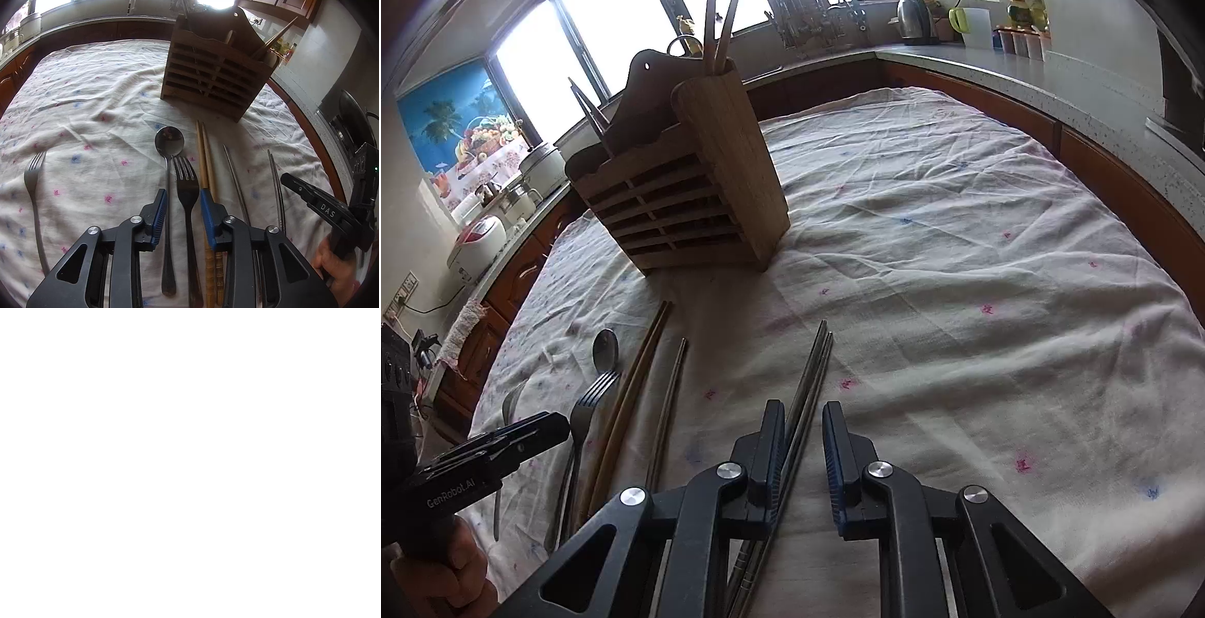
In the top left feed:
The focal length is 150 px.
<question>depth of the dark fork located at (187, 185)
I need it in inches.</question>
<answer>approximately 5.4 inches</answer>
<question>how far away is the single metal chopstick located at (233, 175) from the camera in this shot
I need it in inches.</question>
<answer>approximately 6.8 inches</answer>
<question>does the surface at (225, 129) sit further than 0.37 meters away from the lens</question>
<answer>no</answer>
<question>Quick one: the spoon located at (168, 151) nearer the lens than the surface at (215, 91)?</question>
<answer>yes</answer>
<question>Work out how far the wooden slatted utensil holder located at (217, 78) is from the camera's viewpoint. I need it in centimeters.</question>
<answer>approximately 18.3 centimeters</answer>
